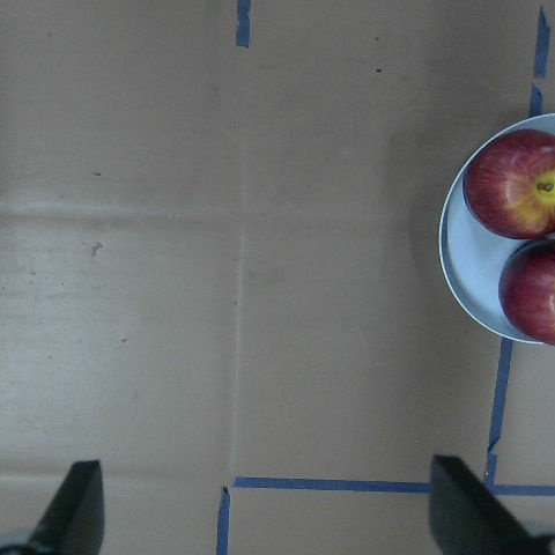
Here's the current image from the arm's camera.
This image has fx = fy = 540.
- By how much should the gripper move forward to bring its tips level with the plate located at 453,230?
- about 28.5 centimetres
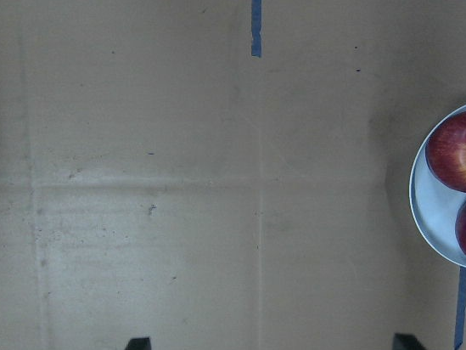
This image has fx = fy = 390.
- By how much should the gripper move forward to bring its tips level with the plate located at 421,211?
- about 27.2 centimetres
